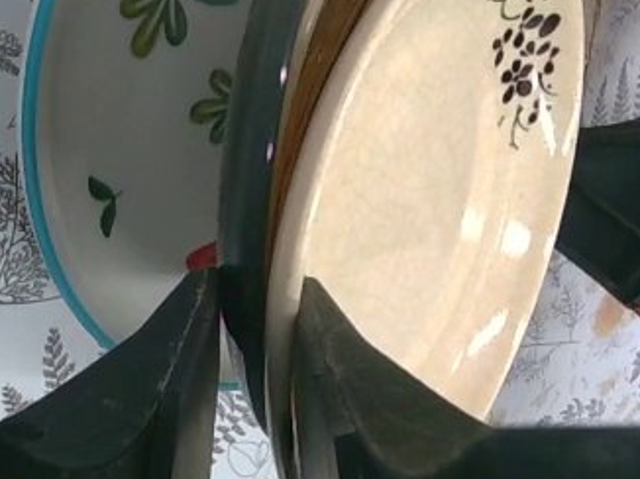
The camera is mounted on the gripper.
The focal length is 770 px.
Camera-to-spot at pixel [446, 165] range? approx. 214 millimetres
Camera-to-spot at pixel [44, 175] range? approx. 196 millimetres
Camera-to-spot at pixel [611, 34] range? approx. 366 millimetres
Camera-to-spot at pixel [338, 99] range? approx. 131 millimetres
